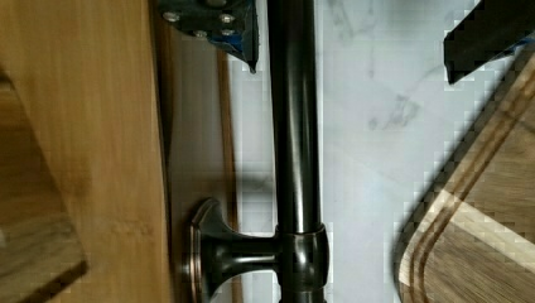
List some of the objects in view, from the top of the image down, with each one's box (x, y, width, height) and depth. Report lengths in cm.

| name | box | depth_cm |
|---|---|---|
| light wood panel | [0, 0, 172, 303] | 13.8 |
| dark bronze metal bar | [268, 0, 54, 234] | 17.1 |
| wooden cutting board | [396, 48, 139, 255] | 24.2 |
| light wood panel | [0, 80, 86, 223] | 12.8 |

